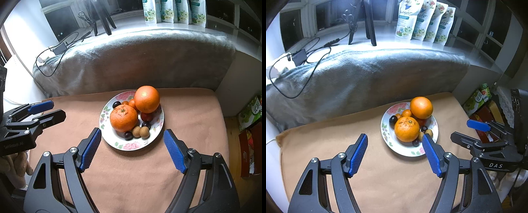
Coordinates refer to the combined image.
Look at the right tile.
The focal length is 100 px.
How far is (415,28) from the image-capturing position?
322 millimetres

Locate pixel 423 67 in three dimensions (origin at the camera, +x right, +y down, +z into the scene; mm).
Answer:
(82, -120, 266)

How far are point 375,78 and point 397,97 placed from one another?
4.95 inches

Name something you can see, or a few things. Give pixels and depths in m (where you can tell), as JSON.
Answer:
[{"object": "charger", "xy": [298, 55]}, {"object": "grey blanket", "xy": [364, 78], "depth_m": 0.220}, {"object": "floral white plate", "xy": [401, 149], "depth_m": 0.260}]

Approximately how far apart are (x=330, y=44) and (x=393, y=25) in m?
0.559

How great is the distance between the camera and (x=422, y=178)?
0.231 meters

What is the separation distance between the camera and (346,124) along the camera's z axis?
300mm

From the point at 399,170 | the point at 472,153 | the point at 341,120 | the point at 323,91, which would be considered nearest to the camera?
the point at 472,153

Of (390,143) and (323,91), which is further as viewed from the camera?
(390,143)

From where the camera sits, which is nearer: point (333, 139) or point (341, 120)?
point (333, 139)

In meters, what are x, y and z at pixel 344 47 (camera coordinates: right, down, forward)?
(-0.164, -0.198, 0.252)

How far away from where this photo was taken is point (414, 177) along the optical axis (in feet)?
0.763

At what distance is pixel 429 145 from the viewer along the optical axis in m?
0.093

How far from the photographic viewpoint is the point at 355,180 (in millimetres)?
210

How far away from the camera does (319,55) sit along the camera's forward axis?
218mm

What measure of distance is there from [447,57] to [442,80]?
9.5 cm

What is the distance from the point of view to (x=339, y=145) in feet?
0.853

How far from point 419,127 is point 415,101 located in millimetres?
78
